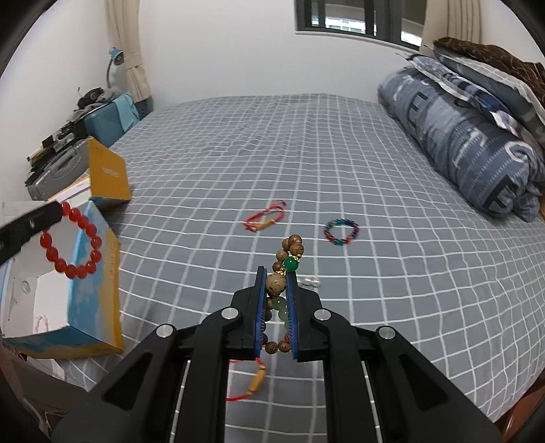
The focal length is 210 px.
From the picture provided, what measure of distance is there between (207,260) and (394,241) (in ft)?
1.068

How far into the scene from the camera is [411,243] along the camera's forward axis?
0.329 meters

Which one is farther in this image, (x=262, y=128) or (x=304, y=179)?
(x=262, y=128)

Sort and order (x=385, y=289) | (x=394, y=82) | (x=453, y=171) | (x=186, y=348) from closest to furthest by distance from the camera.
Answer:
(x=186, y=348) → (x=385, y=289) → (x=453, y=171) → (x=394, y=82)

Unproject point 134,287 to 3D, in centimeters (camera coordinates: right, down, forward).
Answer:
(-24.1, 11.0, 27.9)

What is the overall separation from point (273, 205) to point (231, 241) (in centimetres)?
10.7

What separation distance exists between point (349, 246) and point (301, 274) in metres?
0.099

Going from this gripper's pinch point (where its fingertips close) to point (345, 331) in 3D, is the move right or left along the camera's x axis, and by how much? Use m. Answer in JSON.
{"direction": "right", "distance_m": 0.023}

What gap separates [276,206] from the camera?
40.0 centimetres

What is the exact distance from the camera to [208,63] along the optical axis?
901 mm

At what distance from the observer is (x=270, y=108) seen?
910mm

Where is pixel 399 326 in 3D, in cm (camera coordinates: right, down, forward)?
(16.5, 14.3, 22.8)

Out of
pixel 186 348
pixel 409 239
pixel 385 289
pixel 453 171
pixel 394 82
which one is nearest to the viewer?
pixel 186 348

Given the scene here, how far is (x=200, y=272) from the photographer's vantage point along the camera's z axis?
304mm

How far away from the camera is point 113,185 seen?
36.0 centimetres

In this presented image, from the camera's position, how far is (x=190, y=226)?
38.5cm

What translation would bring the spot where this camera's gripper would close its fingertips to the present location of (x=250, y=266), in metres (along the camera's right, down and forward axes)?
(-0.044, 0.032, 0.183)

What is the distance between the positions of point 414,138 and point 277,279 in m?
0.935

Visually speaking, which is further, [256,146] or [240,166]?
[256,146]

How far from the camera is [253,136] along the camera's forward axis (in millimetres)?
721

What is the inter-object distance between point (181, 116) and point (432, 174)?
3.819 feet

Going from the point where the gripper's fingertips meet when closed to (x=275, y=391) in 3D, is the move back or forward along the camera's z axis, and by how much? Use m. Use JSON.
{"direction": "forward", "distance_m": 0.052}

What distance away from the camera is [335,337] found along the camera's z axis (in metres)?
0.062

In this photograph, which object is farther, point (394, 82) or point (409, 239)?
point (394, 82)

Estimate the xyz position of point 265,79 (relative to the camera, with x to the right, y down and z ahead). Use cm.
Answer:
(-7.2, -78.5, 96.2)

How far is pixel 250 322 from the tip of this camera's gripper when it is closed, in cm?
5.7

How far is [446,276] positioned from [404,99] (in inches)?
29.88
